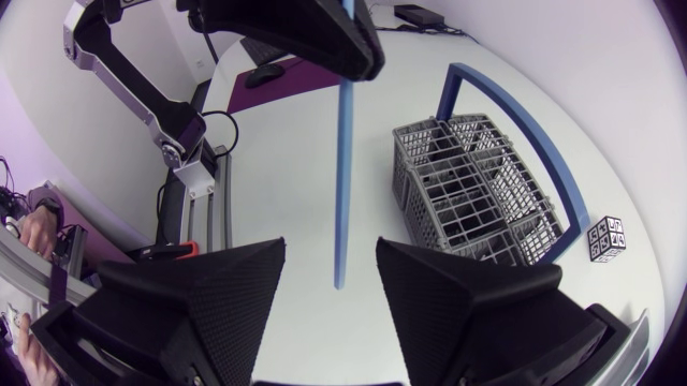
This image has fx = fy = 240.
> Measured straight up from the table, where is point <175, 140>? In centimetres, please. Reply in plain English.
It's 15.4 cm up.
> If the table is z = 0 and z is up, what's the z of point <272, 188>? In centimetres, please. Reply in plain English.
Its height is 0.0 cm.
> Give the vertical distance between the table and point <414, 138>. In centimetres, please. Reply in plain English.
It's 11.7 cm up.
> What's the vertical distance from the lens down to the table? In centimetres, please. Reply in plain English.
It's 32.2 cm up.
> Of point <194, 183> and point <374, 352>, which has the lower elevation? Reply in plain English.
Point <374, 352> is lower.
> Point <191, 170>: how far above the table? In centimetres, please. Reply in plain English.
Its height is 8.5 cm.
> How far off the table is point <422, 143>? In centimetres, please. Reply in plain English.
Its height is 11.3 cm.
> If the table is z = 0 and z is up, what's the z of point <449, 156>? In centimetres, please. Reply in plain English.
It's 10.9 cm up.
